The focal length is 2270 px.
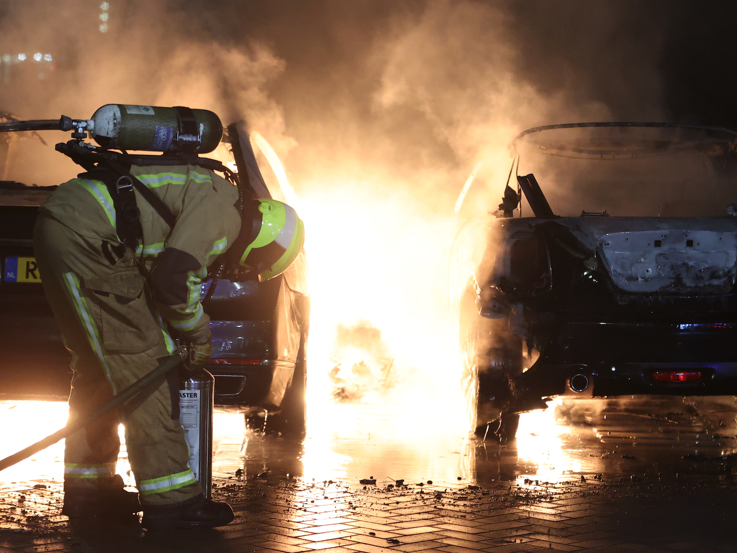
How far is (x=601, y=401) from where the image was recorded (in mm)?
15194

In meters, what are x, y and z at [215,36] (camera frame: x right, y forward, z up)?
(-1.91, 28.37, 3.00)

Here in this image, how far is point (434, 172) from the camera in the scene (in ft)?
82.9

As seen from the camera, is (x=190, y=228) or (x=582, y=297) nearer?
(x=190, y=228)

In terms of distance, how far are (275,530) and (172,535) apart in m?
0.35

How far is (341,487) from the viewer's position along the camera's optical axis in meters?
9.37

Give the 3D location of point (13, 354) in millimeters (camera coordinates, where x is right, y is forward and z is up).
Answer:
(-1559, 9947, -342)

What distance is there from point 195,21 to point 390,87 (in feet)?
9.88

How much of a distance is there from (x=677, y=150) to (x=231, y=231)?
5.85 meters

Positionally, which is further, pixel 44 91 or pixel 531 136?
pixel 44 91

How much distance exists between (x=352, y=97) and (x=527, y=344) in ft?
80.7

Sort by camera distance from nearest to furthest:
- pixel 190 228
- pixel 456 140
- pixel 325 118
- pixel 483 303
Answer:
pixel 190 228 < pixel 483 303 < pixel 456 140 < pixel 325 118

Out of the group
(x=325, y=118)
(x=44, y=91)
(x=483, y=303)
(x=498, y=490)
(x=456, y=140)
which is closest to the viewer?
(x=498, y=490)

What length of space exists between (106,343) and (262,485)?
5.99 ft

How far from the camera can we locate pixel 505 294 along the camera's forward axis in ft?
36.7

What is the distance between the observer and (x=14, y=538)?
739 cm

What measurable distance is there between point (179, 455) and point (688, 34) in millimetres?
52037

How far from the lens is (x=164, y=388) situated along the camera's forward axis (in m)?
7.86

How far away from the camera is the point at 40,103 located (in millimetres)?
26094

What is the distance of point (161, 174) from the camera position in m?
7.67

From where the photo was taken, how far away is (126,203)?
7.49 m

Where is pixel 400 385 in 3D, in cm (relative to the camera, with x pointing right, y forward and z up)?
(24, 1708, -82)
